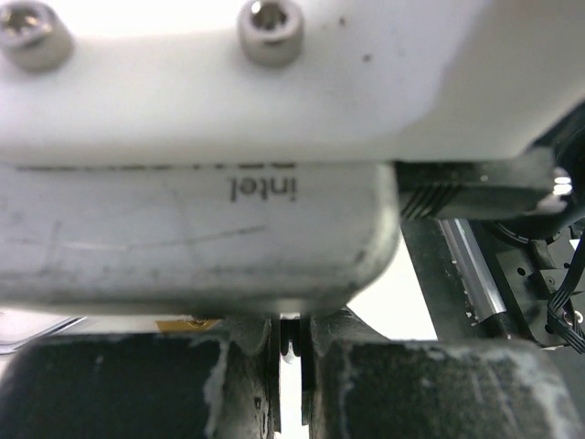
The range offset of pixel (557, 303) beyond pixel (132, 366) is 0.193 m.
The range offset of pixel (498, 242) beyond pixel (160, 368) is 0.215 m.
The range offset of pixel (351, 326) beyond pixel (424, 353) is 0.045 m.
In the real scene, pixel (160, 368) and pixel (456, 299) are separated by 0.242 m, point to point.
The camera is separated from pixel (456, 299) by 0.239 m.
